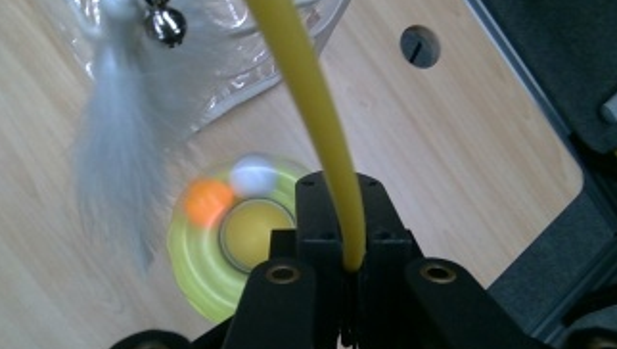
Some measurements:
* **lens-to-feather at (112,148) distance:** 36.4 centimetres.
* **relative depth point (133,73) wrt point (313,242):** 28.8 centimetres.
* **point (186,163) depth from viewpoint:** 38.0 centimetres.
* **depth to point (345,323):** 8.5 centimetres.
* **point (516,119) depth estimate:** 48.4 centimetres.
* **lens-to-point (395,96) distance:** 44.7 centimetres.
